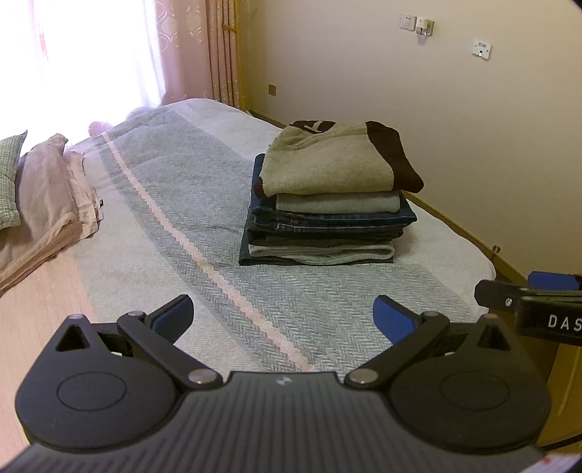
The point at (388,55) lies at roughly 139.7 cm from the camera.
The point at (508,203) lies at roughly 120.1 cm from the camera.
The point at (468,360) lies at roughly 6.0 cm from the camera.
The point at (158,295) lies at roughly 52.0 cm from the camera.
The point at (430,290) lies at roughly 50.4 cm from the camera.
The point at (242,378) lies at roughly 6.2 cm from the camera.
